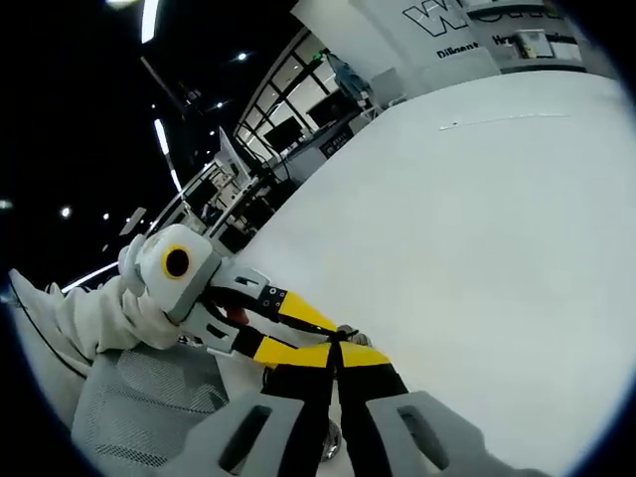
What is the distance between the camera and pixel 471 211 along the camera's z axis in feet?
0.554

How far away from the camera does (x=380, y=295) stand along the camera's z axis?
0.584 ft

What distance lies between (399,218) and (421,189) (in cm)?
5.6

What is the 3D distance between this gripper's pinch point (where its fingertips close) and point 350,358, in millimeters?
44

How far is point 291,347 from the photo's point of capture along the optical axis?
0.136 meters

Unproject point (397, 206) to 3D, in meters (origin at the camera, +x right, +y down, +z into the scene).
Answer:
(0.089, -0.049, 0.256)

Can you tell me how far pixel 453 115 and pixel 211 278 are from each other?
0.551 metres

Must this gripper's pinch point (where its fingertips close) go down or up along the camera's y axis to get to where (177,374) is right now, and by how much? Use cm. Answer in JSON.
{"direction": "down", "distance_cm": 12.2}

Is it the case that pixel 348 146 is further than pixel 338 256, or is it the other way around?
pixel 348 146

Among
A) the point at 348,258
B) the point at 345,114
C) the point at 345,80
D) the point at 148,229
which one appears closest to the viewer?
the point at 348,258

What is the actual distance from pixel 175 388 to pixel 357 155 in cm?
64.0

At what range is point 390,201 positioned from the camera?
27.7 centimetres

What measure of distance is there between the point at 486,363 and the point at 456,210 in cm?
15.1

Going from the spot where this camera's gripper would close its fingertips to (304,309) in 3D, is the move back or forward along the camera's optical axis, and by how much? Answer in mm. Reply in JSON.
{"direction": "forward", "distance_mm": 29}

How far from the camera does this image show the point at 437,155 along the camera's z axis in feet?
0.915

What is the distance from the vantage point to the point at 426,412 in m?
0.044

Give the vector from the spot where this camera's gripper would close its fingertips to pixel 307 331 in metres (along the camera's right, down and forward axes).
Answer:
(-0.020, 0.007, 0.031)

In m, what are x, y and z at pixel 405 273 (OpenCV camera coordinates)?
(0.069, 0.026, 0.176)

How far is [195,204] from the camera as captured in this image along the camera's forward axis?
3188 millimetres

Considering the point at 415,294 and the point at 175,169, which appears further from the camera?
the point at 175,169

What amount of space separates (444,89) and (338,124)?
1635mm

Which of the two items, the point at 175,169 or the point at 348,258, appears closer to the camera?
the point at 348,258

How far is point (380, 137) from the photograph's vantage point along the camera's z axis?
549 mm

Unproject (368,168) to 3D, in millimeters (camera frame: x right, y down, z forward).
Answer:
(85, -160, 419)

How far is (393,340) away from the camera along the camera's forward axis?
13.9 centimetres

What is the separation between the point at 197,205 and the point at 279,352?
154.43 inches

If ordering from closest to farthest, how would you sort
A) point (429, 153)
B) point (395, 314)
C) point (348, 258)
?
1. point (395, 314)
2. point (348, 258)
3. point (429, 153)
